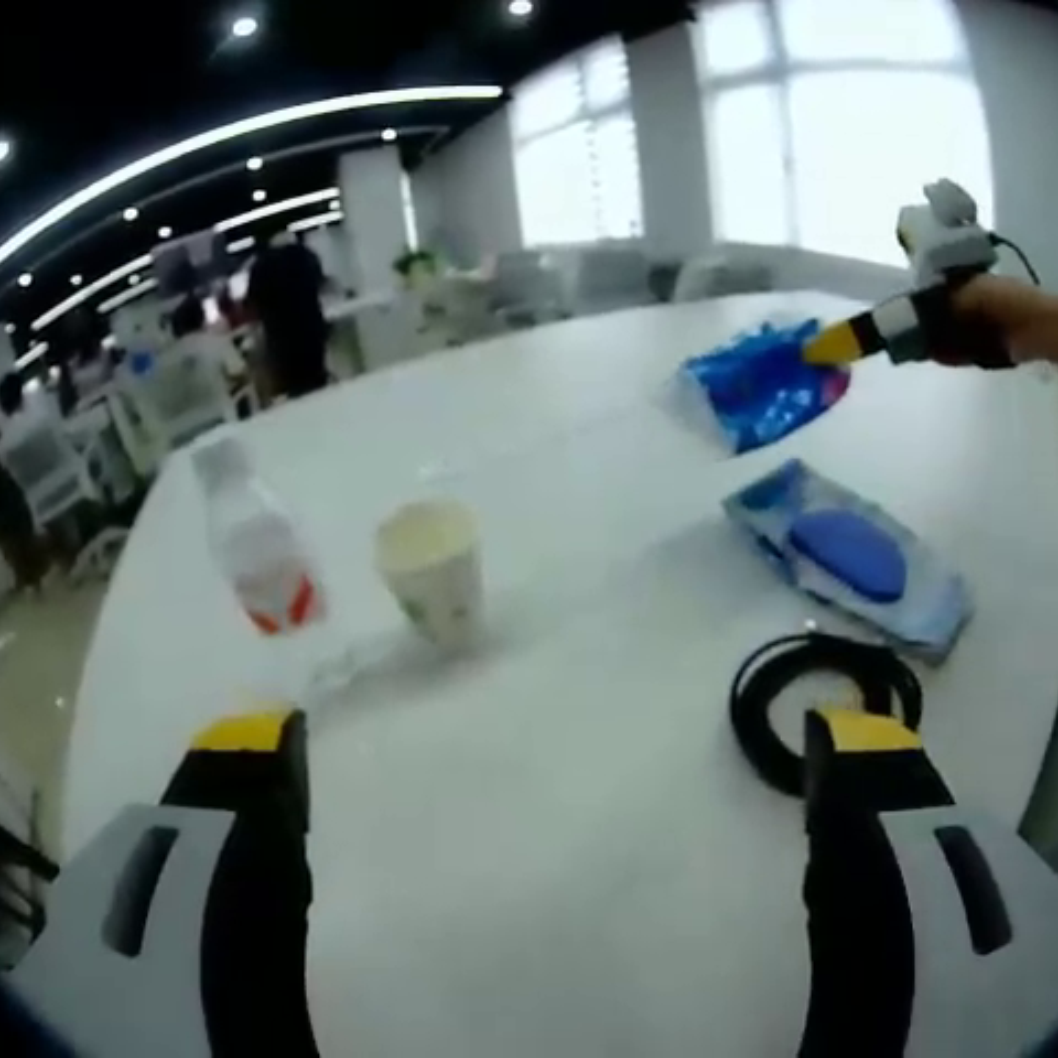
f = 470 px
> Looking at this picture, how long is the paper cup (meters)?
~0.088 m
> Planning a pinch grasp: is the paper cup narrower than the 0.02 m finger gap? Return a boolean.
false
> What depth does the camera see the blue packet seen at (757,384) at (meters)?
~0.286 m
> What's the depth to the paper cup (meters)?
~0.283 m
> What's the distance between the blue packet seen at (757,384) and the paper cup seen at (428,541) (meters)?
~0.238 m
